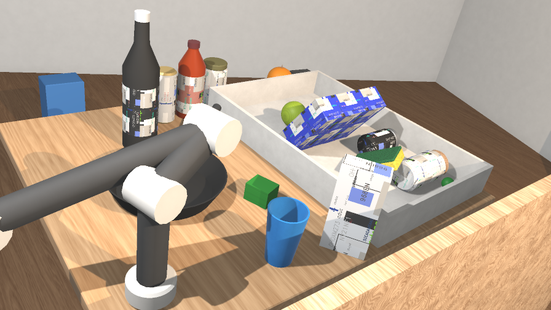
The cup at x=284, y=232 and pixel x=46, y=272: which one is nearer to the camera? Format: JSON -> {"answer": "cup at x=284, y=232"}
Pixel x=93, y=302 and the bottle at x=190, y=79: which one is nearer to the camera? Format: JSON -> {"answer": "pixel x=93, y=302"}
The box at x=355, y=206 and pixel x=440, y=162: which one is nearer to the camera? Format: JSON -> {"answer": "box at x=355, y=206"}
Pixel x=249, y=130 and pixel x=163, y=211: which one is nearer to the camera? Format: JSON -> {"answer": "pixel x=163, y=211"}
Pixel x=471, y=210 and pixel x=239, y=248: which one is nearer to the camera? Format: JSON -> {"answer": "pixel x=239, y=248"}
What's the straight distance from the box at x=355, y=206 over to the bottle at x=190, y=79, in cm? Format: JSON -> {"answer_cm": 56.0}
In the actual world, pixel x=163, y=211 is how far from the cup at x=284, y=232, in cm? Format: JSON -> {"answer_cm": 22.8}
